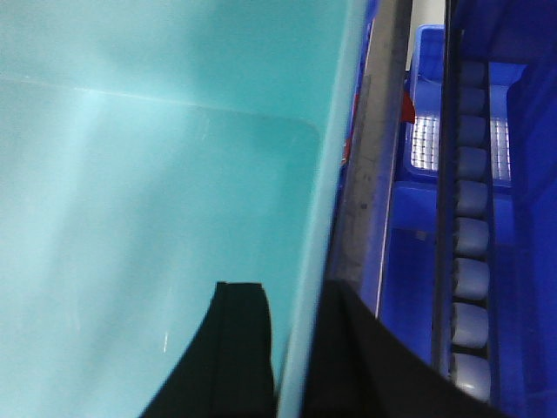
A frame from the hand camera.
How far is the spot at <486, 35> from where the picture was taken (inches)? 16.9 inches
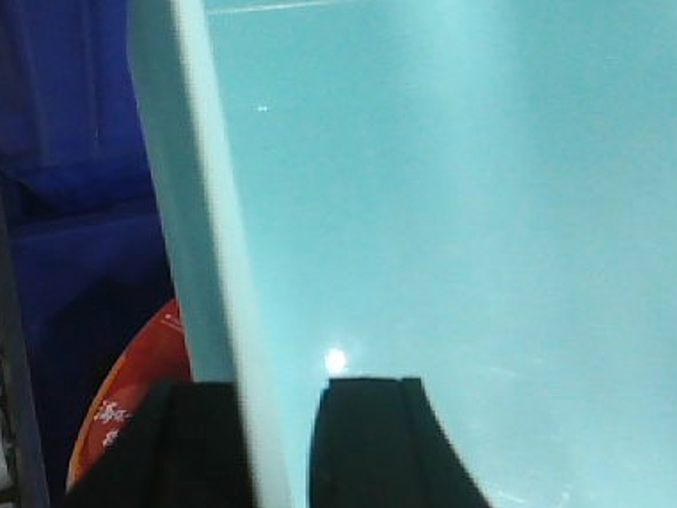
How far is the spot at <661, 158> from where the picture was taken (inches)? 9.9 inches
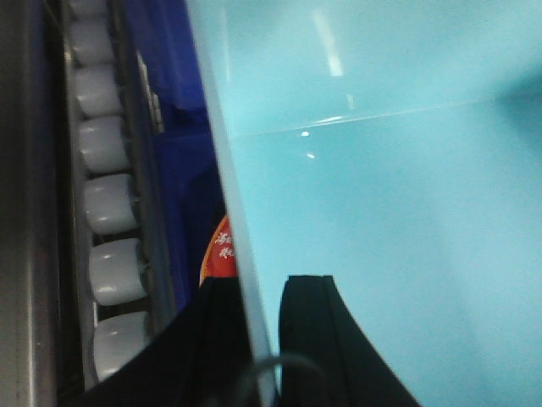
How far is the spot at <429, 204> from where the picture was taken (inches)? 8.8 inches
